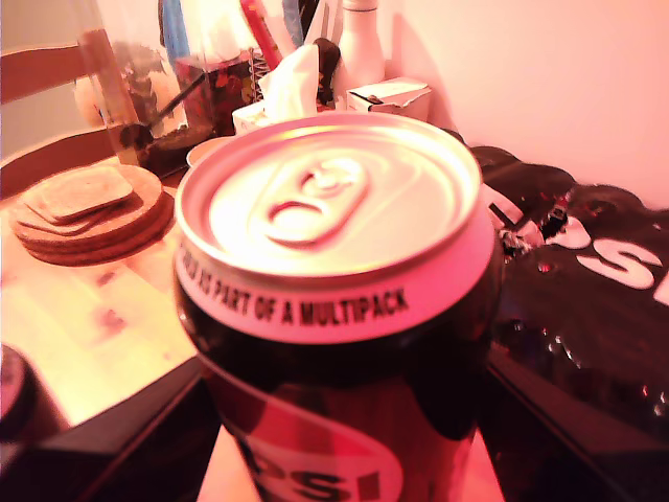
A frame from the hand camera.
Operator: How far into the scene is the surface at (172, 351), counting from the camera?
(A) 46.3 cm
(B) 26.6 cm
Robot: (A) 46.3 cm
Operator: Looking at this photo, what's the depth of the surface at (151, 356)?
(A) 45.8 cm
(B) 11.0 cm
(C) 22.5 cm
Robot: (A) 45.8 cm
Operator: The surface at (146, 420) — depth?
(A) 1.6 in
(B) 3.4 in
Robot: (B) 3.4 in
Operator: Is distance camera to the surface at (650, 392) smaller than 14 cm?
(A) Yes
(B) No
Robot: (B) No
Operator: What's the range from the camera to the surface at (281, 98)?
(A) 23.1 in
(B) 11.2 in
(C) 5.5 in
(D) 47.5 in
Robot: (A) 23.1 in
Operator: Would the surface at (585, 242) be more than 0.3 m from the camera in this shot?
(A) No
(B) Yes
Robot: (B) Yes
